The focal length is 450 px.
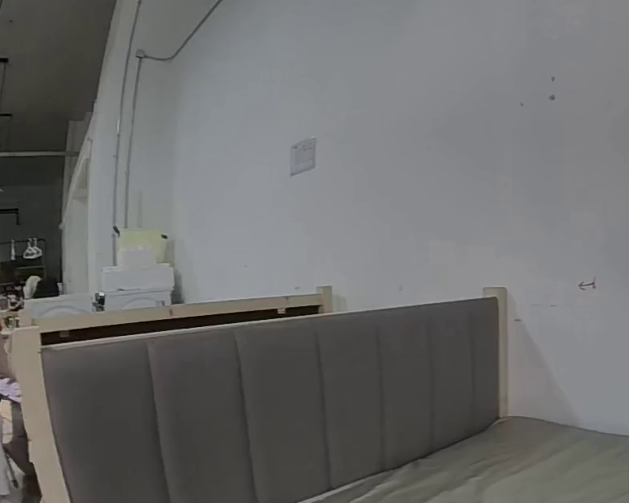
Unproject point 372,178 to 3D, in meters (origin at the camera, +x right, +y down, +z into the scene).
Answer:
(0.220, -0.286, 1.776)

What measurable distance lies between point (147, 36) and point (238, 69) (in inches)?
84.74

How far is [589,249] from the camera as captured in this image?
1033 millimetres

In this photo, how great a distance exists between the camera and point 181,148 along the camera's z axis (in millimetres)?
3978

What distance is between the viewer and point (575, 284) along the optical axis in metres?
1.06

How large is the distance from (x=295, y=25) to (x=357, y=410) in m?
2.17

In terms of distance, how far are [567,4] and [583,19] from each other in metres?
0.08

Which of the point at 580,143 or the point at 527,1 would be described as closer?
the point at 580,143

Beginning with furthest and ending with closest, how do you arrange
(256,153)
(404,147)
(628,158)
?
1. (256,153)
2. (404,147)
3. (628,158)

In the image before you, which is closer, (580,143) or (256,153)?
(580,143)

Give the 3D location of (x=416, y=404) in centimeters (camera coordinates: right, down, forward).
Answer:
(22.6, 35.3, 99.3)

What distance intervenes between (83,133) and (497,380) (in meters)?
6.61

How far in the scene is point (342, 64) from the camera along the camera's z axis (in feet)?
6.50

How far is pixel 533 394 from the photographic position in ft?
3.80

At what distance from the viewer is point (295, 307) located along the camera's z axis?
73.36 inches

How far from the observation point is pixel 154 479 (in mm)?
673

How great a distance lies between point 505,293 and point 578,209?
0.34m

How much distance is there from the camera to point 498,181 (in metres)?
1.29

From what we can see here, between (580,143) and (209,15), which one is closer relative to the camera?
(580,143)

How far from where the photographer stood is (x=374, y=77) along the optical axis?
5.895 ft

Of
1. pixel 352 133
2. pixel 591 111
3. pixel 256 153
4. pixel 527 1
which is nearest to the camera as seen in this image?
pixel 591 111

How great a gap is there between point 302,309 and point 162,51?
3.72 m

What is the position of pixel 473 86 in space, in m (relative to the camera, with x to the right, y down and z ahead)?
(0.485, -0.554, 1.376)
